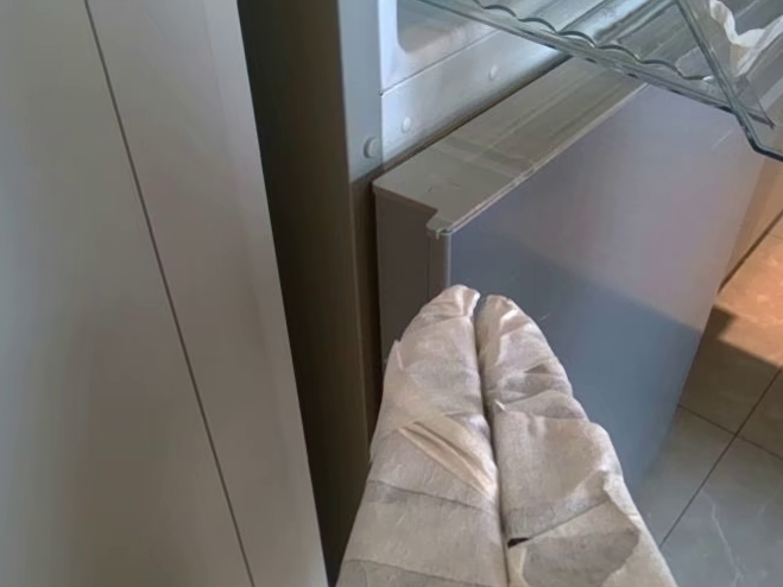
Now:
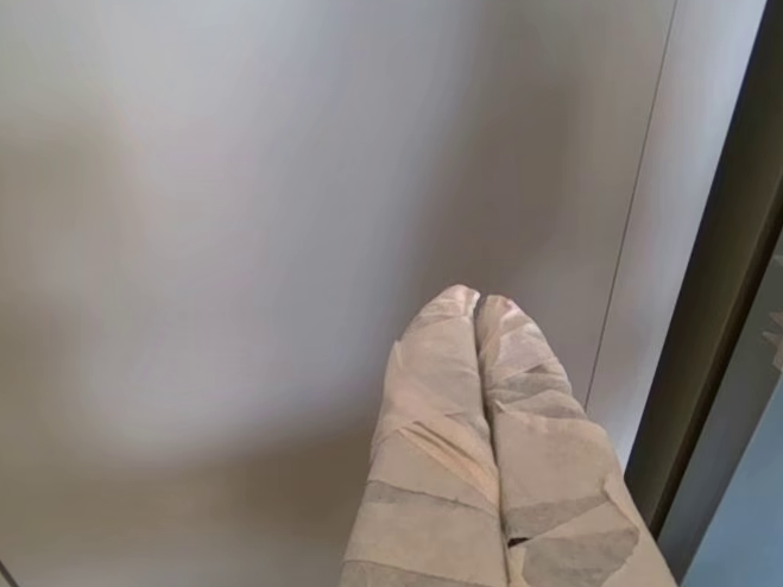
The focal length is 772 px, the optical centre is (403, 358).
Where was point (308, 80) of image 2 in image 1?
out of view
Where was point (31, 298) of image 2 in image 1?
out of view
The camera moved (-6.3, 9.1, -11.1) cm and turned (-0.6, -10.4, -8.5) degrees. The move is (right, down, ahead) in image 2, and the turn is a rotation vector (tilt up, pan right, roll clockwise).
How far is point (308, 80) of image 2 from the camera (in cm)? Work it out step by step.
Same point in image 1: out of view, so can't triangulate
Depth by eye: about 38.1 cm
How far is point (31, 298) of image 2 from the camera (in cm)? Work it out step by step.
Same point in image 1: out of view, so can't triangulate
Depth by eye: about 41.3 cm
